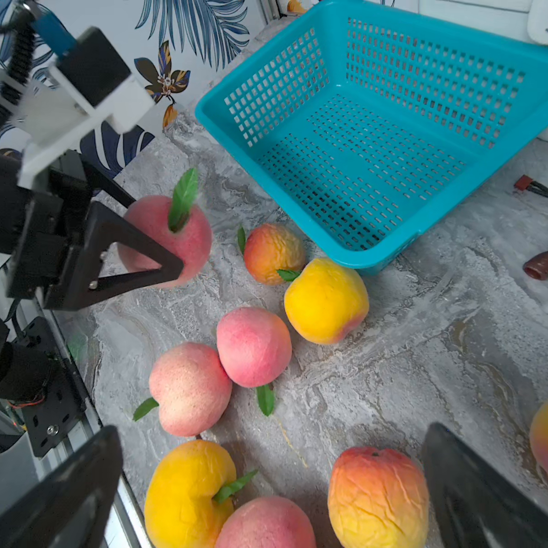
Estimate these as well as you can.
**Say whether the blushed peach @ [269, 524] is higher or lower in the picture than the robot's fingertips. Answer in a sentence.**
The blushed peach @ [269, 524] is lower in the picture.

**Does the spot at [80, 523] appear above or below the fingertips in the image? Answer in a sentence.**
The spot at [80, 523] appears below the fingertips in the image.

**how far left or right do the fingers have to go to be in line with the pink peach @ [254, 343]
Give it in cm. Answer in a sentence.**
The side offset from the fingertips to the pink peach @ [254, 343] works out to 2.1cm left.

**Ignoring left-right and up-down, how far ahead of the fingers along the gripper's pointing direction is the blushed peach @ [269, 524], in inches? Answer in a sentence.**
In the pointing direction, the distance still to close between the jaws and the blushed peach @ [269, 524] is 2.3in.

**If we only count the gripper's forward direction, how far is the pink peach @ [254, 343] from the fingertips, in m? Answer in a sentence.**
Looking down the gripper's axis, the fingertips are behind the pink peach @ [254, 343] by 0.158m.

